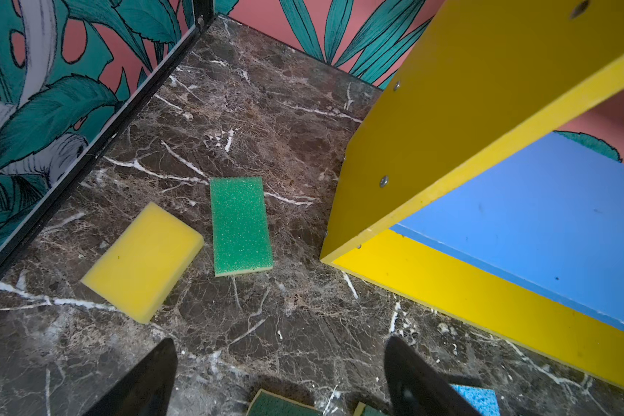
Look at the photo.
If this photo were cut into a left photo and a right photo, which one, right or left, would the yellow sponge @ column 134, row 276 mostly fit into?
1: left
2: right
1
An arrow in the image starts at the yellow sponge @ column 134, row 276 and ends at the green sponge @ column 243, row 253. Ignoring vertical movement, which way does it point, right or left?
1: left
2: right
2
